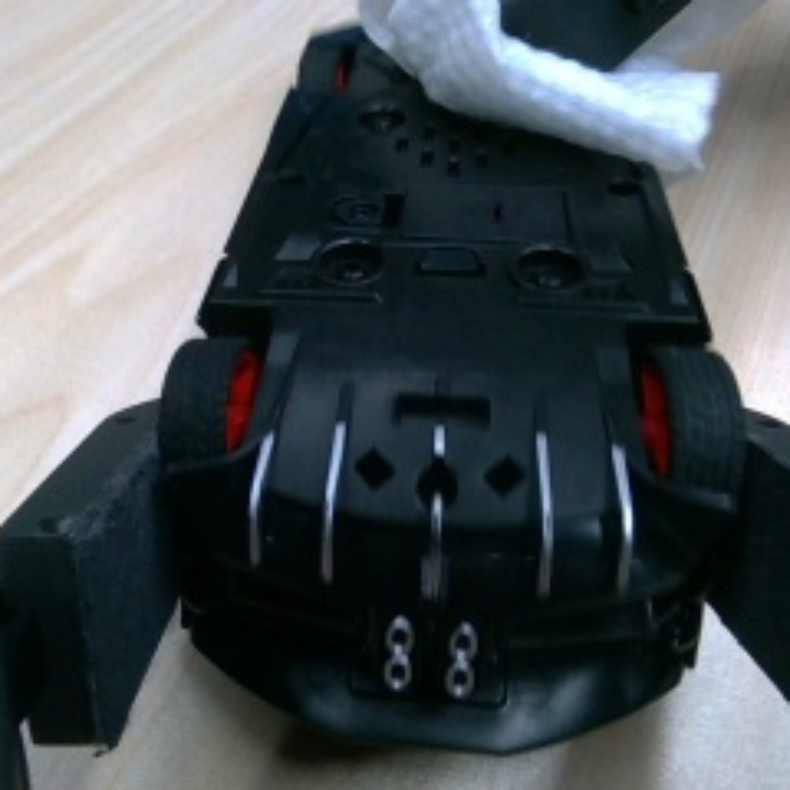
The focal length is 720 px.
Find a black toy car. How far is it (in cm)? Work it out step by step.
Pixel: (452, 416)
Opposite edges: (201, 320), (715, 542)
Apparent size = sqrt((715 - 201)^2 + (542 - 320)^2) = 560 px
Real size ≈ 6.2 cm
Depth = focal length * real size / apparent size = 720 * 6.2 / 560 = 8.0 cm
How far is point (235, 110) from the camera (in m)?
0.179
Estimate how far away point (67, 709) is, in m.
0.065
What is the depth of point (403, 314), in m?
0.082
